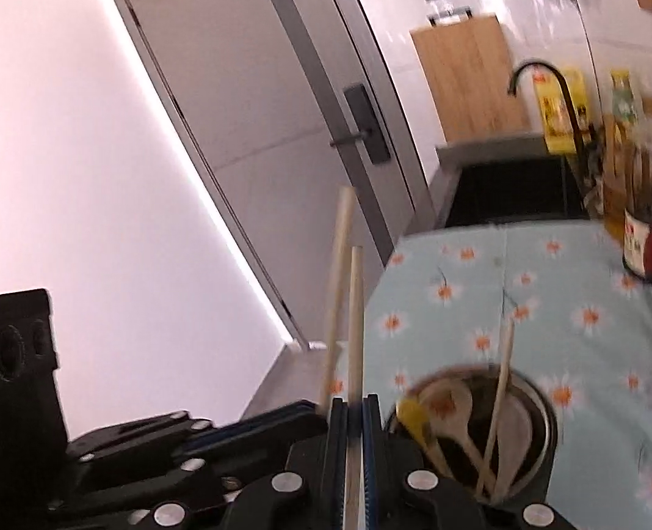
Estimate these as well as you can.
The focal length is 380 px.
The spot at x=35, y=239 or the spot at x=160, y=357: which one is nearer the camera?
The spot at x=35, y=239 is the nearer one.
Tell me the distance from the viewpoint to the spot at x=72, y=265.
Approximately 1129 mm.
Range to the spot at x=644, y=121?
Close to 320 mm.
